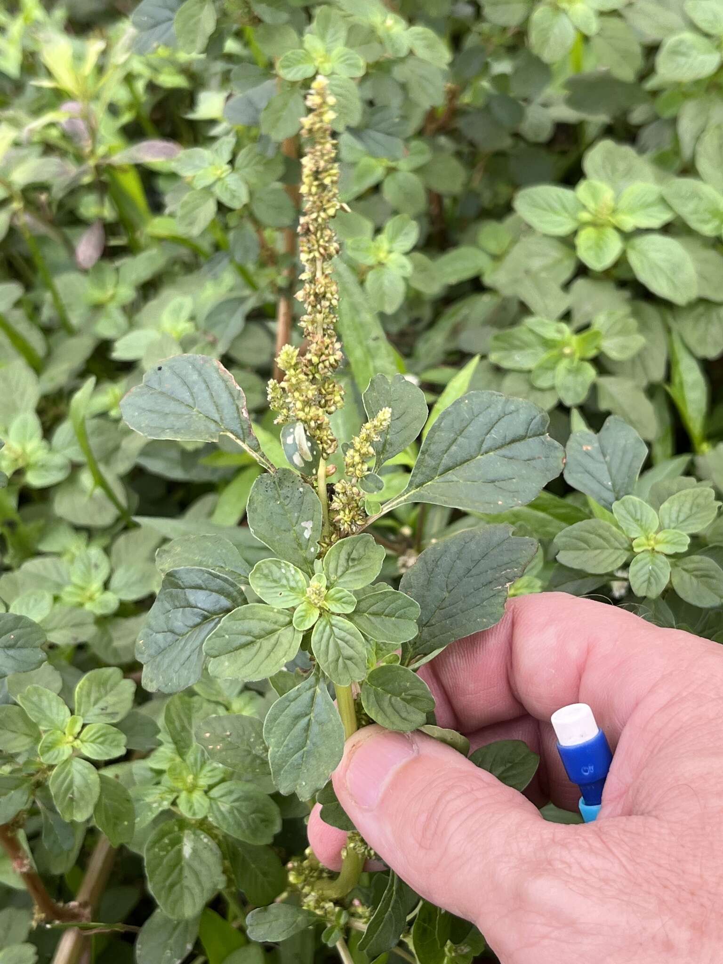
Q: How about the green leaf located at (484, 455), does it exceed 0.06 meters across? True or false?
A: false
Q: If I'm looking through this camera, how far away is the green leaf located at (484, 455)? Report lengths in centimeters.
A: about 24.3 centimeters
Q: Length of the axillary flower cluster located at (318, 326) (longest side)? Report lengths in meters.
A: about 0.084 meters
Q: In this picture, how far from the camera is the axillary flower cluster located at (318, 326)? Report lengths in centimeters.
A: about 21.8 centimeters
